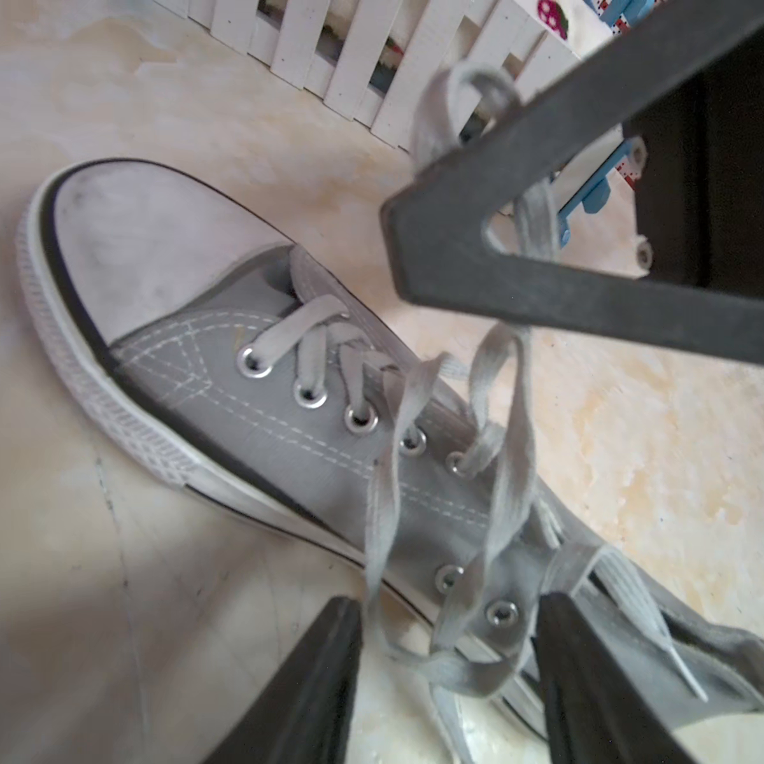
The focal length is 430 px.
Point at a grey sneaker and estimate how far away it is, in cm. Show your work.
Location: (224, 359)
Endpoints: (79, 165), (689, 722)
Size in pixels = sqrt((689 - 79)^2 + (722 - 165)^2) = 826 px
Physical size: about 22.7 cm
Depth = focal length * physical size / size in pixels = 430 * 22.7 / 826 = 11.8 cm
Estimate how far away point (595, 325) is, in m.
0.070
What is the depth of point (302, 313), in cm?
12.6
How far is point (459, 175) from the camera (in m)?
0.063
